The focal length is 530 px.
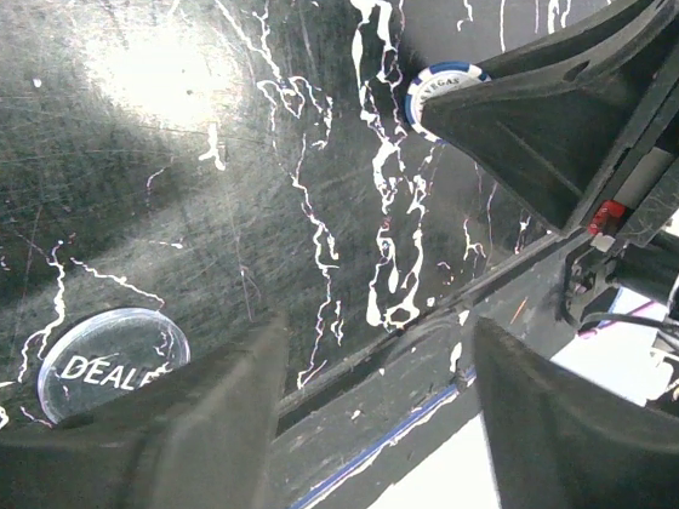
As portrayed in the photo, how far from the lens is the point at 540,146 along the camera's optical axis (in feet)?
0.621

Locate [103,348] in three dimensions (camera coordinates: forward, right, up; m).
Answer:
(0.188, -0.081, -0.033)

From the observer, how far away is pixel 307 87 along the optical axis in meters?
0.197

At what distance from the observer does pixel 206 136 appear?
18.0 centimetres

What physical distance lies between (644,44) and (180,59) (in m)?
0.134

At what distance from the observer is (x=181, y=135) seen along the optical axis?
175 millimetres

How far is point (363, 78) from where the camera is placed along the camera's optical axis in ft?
0.691

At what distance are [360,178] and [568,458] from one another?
0.175 meters

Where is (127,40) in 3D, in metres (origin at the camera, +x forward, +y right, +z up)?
(0.154, -0.059, 0.061)

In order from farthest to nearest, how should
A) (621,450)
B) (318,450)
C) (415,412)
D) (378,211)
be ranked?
(415,412)
(318,450)
(378,211)
(621,450)

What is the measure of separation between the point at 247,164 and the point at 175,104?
0.111ft

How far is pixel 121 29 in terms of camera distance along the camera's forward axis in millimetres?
152

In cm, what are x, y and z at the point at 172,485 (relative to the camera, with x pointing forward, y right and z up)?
(7.4, -2.3, -3.2)

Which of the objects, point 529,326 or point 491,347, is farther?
point 529,326

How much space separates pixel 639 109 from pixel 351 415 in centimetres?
22.7

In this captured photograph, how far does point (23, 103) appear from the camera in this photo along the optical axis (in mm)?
145

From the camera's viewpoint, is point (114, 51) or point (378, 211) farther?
point (378, 211)

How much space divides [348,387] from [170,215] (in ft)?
0.509

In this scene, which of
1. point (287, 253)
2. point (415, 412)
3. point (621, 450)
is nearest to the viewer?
point (621, 450)

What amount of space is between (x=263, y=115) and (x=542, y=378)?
0.449 ft

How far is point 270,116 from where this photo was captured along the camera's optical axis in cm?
19.2

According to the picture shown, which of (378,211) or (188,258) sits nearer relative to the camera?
(188,258)

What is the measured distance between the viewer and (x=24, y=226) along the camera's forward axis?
0.157m
